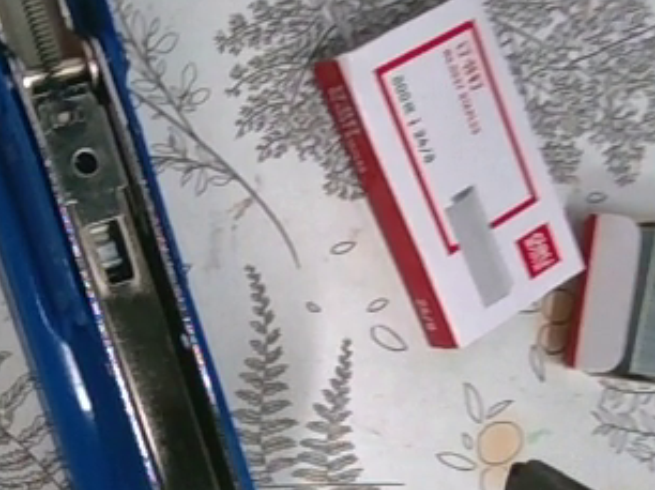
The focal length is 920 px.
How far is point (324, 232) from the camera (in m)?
0.200
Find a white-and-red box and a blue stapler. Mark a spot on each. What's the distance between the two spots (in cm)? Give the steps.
White-and-red box: at (431, 118), depth ≈ 19.3 cm
Blue stapler: at (41, 101), depth ≈ 15.1 cm
Offset across the image ≈ 7.2 cm
Depth offset = 19.3 − 15.1 = 4.2 cm
Total distance = √(offset across the image² + depth offset²) = √(7.2² + 4.2²) = 8.3 cm
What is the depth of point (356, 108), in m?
0.187
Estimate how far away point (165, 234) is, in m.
0.163
